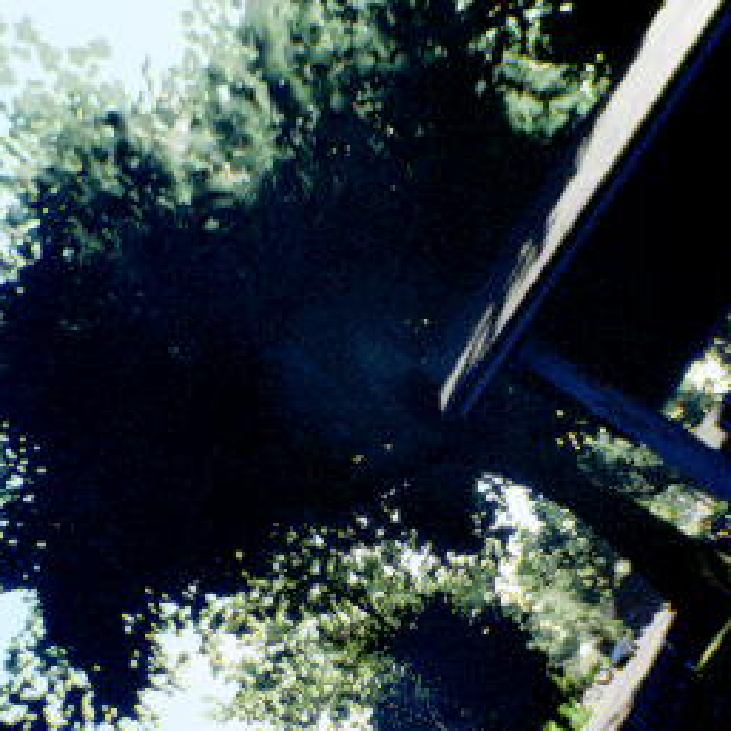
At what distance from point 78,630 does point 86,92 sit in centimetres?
1737

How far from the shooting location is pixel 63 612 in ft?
102

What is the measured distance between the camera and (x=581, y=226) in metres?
6.40

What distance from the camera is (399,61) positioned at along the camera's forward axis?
21.3m

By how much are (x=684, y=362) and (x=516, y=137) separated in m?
8.98

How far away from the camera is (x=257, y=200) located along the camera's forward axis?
26.2 metres

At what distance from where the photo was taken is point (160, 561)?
28.7 metres

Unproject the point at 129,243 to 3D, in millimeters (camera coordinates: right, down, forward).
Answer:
(-6433, -3206, 25926)

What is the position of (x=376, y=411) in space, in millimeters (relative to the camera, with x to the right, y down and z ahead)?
(478, 1926, 36504)

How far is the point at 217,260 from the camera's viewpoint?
83.2 ft

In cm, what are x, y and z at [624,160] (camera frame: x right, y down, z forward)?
(174, -134, 632)

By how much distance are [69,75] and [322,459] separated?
13.6 meters

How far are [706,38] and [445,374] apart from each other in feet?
12.0

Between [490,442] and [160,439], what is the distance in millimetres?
12484

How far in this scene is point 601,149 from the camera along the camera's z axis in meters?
7.61

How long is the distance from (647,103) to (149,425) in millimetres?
20267

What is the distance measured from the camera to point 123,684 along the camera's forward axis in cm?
3106

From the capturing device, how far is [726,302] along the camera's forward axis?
52.5ft
